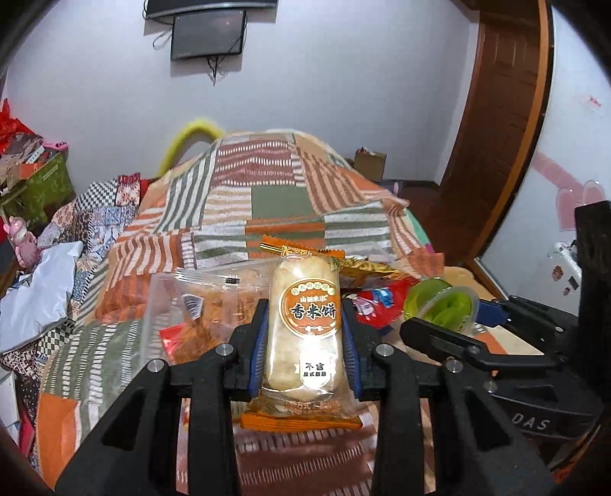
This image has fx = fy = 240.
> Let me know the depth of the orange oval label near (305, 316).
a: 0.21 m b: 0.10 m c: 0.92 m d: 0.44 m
b
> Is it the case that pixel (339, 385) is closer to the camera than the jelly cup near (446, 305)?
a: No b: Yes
b
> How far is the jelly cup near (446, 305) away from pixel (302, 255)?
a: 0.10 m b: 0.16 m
a
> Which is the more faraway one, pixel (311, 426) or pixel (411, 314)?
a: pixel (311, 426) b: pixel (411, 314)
b
